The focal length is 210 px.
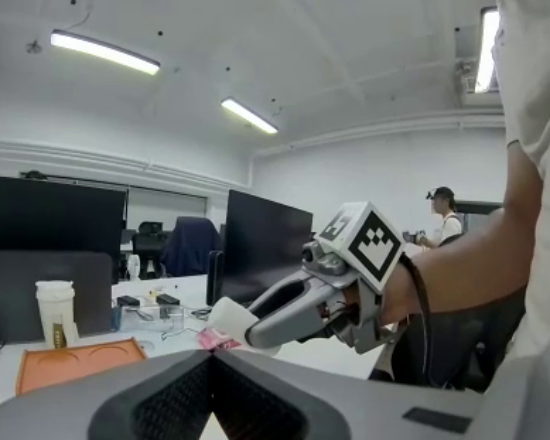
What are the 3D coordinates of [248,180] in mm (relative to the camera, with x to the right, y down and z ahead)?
(-588, -909, 4866)

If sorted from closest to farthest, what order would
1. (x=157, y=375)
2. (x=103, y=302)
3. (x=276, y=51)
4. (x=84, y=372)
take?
(x=157, y=375) → (x=84, y=372) → (x=103, y=302) → (x=276, y=51)

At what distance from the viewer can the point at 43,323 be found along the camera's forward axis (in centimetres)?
26.0

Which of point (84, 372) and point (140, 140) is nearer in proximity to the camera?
point (84, 372)

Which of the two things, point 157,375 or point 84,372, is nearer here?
point 157,375

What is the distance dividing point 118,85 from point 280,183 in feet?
11.396

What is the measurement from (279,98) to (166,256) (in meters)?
3.413

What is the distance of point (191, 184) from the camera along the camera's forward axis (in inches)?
150.66

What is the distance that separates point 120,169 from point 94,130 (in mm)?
745

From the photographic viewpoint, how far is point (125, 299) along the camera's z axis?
24.33 inches

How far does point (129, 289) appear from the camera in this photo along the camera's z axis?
88.3 cm

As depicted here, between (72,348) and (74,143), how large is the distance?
3370 mm

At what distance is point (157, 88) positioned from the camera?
2866 mm

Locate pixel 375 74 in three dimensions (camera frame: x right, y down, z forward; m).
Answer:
(1.590, -2.134, 2.944)

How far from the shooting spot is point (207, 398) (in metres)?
0.080

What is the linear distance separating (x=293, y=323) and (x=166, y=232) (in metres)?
3.261

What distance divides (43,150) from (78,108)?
88.4 centimetres

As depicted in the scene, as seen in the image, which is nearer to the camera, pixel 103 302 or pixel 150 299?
pixel 103 302

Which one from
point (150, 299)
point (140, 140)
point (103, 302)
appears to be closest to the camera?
point (103, 302)

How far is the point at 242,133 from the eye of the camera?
179.84 inches

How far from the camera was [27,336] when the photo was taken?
264mm

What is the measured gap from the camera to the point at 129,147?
9.218ft

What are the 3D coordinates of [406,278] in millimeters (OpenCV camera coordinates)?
(150, 60, 231)
